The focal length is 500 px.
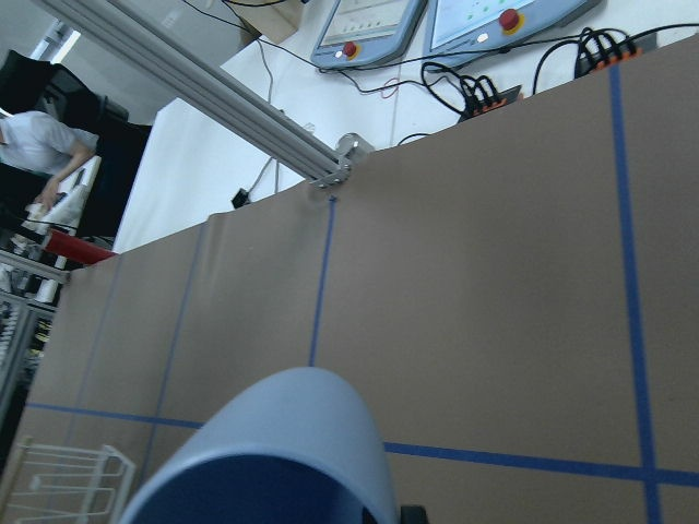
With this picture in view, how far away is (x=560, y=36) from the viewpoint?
2.356ft

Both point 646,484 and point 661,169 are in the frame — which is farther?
point 661,169

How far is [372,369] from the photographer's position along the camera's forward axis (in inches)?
23.71

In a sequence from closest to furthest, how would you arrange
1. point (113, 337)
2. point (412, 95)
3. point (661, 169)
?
point (661, 169) → point (412, 95) → point (113, 337)

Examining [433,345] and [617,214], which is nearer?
[617,214]

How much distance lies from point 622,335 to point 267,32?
121.2 cm

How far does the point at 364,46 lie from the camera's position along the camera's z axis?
997 mm

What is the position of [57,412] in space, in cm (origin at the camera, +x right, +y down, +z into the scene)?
(-74.6, 38.8, 128.1)

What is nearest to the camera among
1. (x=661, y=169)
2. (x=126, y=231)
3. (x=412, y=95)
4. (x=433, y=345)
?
(x=661, y=169)

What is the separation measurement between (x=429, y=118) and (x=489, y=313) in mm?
426

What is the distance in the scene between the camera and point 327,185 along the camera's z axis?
77.5cm

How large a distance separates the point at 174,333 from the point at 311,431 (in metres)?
0.906

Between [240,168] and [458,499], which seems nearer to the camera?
[458,499]

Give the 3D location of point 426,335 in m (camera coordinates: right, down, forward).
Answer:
(0.085, 0.084, 0.561)

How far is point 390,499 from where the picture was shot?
0.454ft

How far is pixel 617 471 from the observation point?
391 mm

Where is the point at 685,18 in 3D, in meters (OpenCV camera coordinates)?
(0.399, -0.288, 0.594)

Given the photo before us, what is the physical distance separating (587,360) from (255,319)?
1.694ft

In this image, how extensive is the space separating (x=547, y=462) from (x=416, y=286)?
23.7 centimetres

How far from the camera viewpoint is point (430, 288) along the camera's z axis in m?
0.581

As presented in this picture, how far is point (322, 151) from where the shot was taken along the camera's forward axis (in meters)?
0.717

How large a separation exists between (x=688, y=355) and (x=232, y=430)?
0.380m

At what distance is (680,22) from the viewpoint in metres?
0.596
